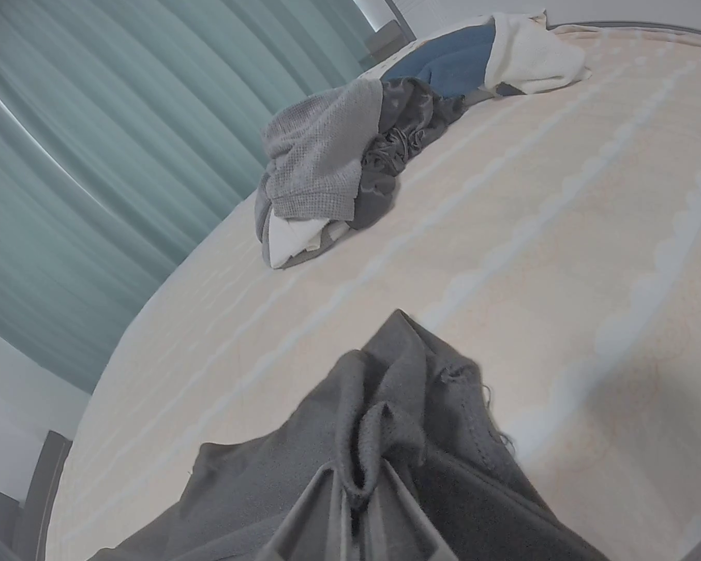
[request] Which lies at the greater depth: the point at <427, 361> or the point at <435, 289>?
[reply] The point at <435, 289>
[request] The point at <490, 404> vs the point at <269, 404>: is the first one nearer the camera?
[reply] Yes
[request] Depth estimate for the point at <578, 370>, please. A rough figure will do.
[reply] 8 cm
[request] Is the point at <469, 364> or the point at <439, 339> the nearer one?
[reply] The point at <469, 364>
[request] The point at <427, 361> is how far from the point at <490, 404>? A rough figure will do.
[reply] 3 cm
[request] I want to know how far the point at <439, 339> is from the point at <435, 289>. A rough figure will do.
[reply] 3 cm
